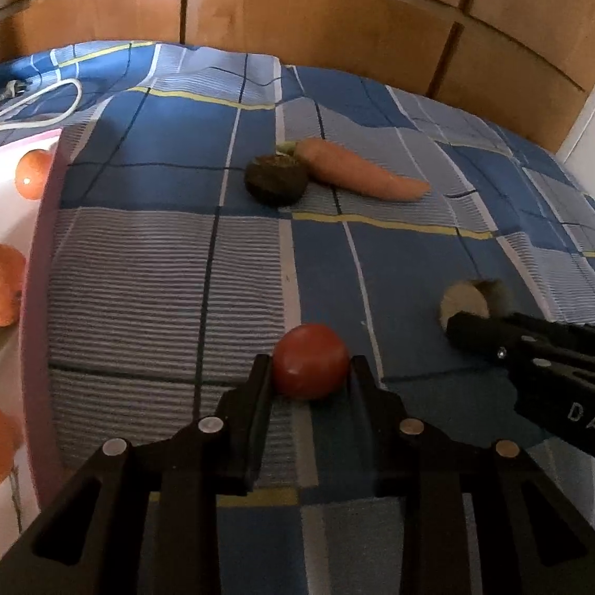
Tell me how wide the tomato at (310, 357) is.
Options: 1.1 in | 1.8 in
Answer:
1.1 in
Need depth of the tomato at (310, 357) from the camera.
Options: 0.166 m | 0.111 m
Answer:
0.111 m
